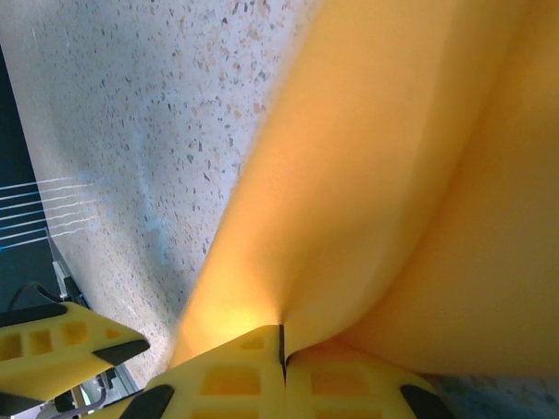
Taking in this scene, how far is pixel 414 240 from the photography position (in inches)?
2.47

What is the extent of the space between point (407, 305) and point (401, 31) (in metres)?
0.046

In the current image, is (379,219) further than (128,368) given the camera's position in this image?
No

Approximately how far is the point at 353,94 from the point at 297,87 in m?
0.015

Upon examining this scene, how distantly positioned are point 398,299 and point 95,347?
13.7 centimetres

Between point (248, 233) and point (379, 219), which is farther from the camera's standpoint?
point (248, 233)

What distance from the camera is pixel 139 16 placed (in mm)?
134

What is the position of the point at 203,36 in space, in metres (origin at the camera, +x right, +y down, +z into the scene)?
(-0.022, -0.049, 0.103)

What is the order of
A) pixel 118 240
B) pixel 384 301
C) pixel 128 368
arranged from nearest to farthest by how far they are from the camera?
pixel 384 301
pixel 118 240
pixel 128 368

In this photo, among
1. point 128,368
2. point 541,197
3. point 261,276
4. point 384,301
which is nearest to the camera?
point 541,197

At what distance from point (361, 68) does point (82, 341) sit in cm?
16.0

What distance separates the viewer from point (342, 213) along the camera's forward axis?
0.071 metres

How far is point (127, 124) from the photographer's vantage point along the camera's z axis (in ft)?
0.569

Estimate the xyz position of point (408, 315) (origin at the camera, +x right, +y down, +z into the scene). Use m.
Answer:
(0.024, 0.020, 0.067)

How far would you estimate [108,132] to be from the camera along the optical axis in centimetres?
20.2

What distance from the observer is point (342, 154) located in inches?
2.66

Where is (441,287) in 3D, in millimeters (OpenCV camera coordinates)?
(27, 13, 60)

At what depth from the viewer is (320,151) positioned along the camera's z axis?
71mm

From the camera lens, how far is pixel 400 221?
0.204 ft

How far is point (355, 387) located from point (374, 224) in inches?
1.16

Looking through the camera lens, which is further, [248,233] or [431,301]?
[248,233]

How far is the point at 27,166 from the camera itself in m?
0.652

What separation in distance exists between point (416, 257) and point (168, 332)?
0.174 meters
